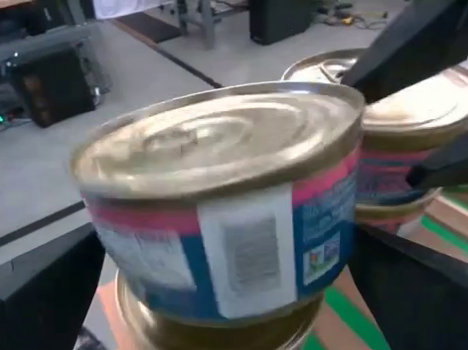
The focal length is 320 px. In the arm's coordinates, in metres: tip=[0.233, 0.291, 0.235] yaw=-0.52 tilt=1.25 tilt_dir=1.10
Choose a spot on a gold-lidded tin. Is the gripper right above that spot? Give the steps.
Gold-lidded tin: pixel (221, 198)
Going straight down, the gripper lands at: (228, 237)
Error right in the image ≈ 0.000 m
Error up in the image ≈ -0.023 m (measured parallel to the ground, though from here the point appears above the landing spot)
Image right, in the arm's axes = (cos(yaw), sin(yaw)) = (cos(-0.52), sin(-0.52)) = (0.868, -0.497)
Image up, in the arm's axes = (-sin(yaw), cos(yaw)) = (0.497, 0.868)
Move = error right · image right + error up · image up = 0.000 · (0.868, -0.497) + (-0.023) · (0.497, 0.868) = (-0.011, -0.020) m
Goal = tip + move = (0.233, 0.291) + (-0.011, -0.020) = (0.222, 0.271) m
Distance to move = √((-0.011)² + (-0.020)²) = 0.023 m
Lined up (within 0.02 m)? 0.023 ≥ 0.02, so no
